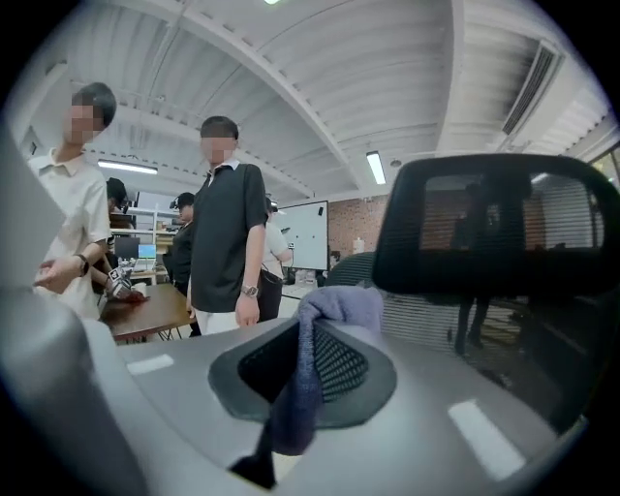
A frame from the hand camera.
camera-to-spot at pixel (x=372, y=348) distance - 6 cm
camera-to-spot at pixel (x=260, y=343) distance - 7 cm
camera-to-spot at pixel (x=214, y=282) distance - 58 cm
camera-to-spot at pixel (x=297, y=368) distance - 9 cm
